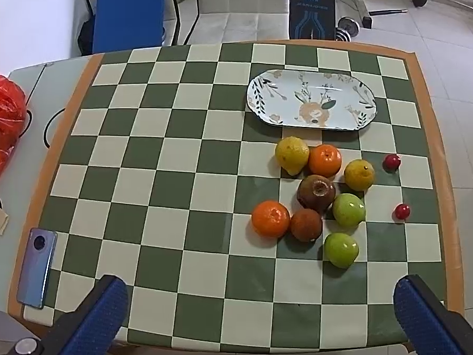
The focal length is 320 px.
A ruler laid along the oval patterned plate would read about 0.277 metres.
